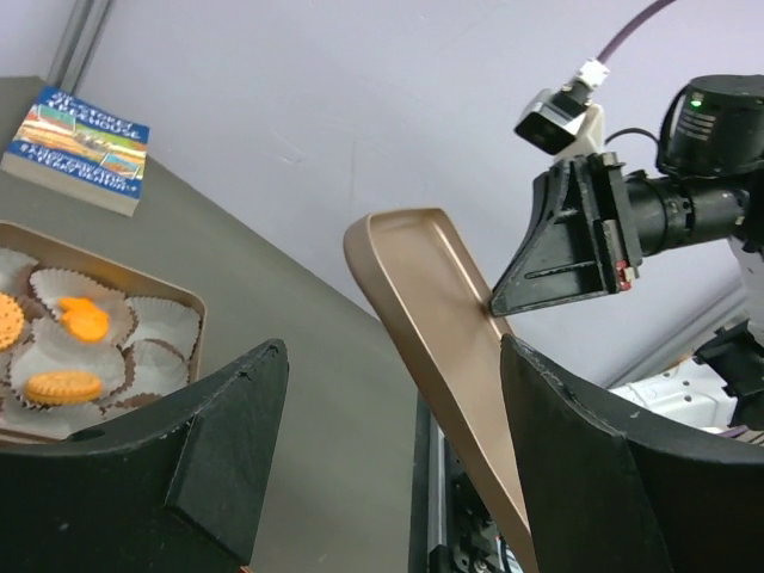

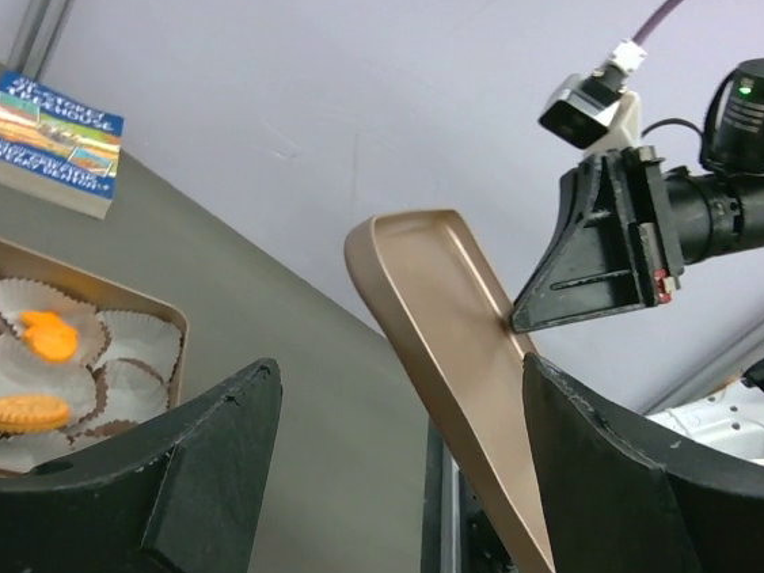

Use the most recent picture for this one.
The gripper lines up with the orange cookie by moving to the left.
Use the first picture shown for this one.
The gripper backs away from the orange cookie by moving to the right.
